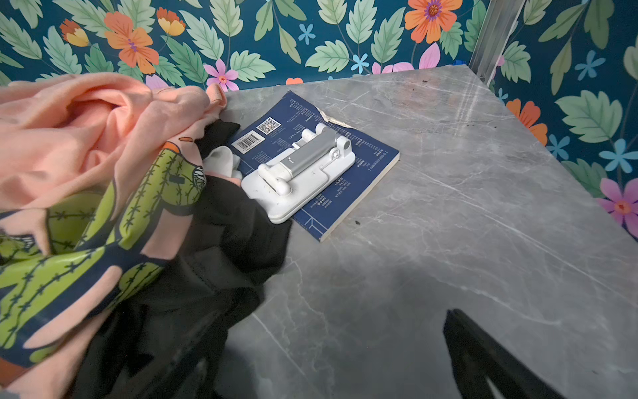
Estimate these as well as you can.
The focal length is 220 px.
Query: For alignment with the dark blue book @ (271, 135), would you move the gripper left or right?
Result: left
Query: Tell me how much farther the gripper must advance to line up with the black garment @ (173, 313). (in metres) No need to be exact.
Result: Looks like 0.04 metres.
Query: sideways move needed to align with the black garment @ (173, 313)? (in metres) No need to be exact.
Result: Around 0.10 metres to the left.
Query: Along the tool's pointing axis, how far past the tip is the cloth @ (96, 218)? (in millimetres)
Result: Still 45 millimetres.
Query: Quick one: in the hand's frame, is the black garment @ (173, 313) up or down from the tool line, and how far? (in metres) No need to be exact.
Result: The up/down move of the end effector in its own frame that lines it up with the black garment @ (173, 313) is 0.04 metres down.
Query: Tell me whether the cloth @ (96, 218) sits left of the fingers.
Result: Yes
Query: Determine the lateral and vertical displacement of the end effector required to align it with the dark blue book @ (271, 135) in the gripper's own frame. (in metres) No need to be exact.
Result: Move 0.08 metres to the left and 0.02 metres up.
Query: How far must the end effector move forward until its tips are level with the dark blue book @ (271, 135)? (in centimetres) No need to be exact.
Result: The dark blue book @ (271, 135): 23 centimetres.
